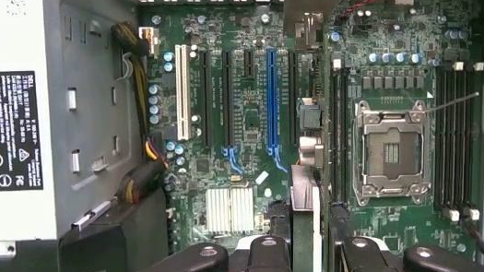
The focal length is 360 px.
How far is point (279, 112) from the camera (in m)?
0.342
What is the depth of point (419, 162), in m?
0.354
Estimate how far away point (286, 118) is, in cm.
34.3
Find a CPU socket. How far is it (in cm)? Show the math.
Pixel: (390, 139)
Endpoints: (389, 110), (391, 196)
Span in the image = √((391 − 389)² + (196 − 110)²) = 86 px
Actual span ≈ 8.3 cm
Distance = focal length × actual span ÷ span in the image = 360 × 8.3 ÷ 86 = 34.7 cm
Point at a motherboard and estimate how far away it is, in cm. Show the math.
Pixel: (373, 93)
Endpoints: (150, 114), (479, 120)
Span in the image = √((479 − 150)² + (120 − 114)²) = 329 px
Actual span ≈ 31.6 cm
Distance = focal length × actual span ÷ span in the image = 360 × 31.6 ÷ 329 = 34.6 cm
